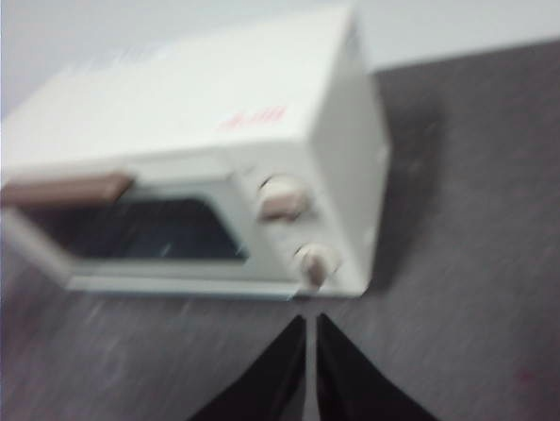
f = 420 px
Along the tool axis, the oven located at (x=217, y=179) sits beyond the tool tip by 0.190 metres.
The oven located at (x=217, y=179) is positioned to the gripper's left.
